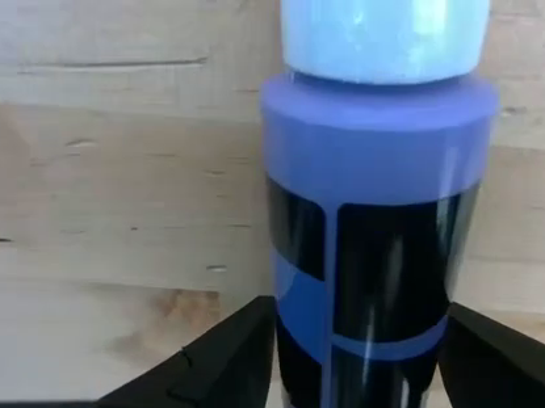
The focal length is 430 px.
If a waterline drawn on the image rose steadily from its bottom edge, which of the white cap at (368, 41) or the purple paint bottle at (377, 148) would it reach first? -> the purple paint bottle
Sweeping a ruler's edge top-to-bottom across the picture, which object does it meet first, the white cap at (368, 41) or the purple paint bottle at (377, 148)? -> the white cap
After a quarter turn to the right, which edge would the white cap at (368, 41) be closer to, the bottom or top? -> bottom
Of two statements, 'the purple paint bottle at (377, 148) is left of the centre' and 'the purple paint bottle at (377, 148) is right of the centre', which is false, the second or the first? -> the first
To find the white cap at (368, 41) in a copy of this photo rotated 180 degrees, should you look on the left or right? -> left
